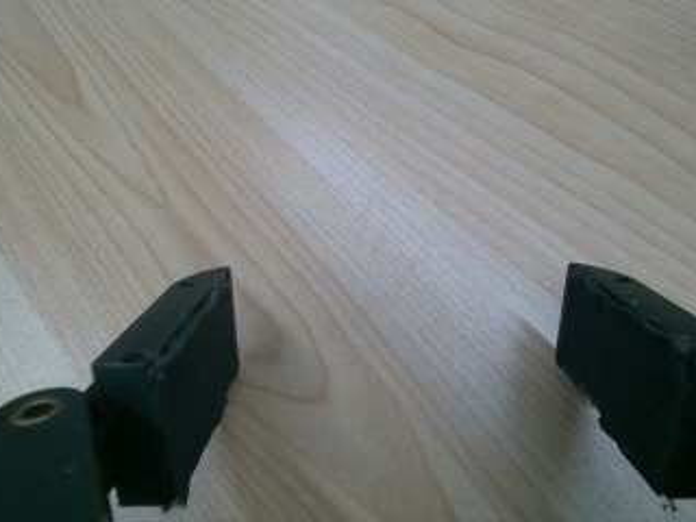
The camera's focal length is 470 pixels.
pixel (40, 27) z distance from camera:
7 inches
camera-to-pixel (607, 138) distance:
5 inches
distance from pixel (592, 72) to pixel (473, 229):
3 inches
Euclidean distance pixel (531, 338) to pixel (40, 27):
7 inches
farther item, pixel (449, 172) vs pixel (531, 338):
pixel (449, 172)
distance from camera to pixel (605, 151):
5 inches
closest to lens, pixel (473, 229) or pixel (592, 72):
pixel (473, 229)
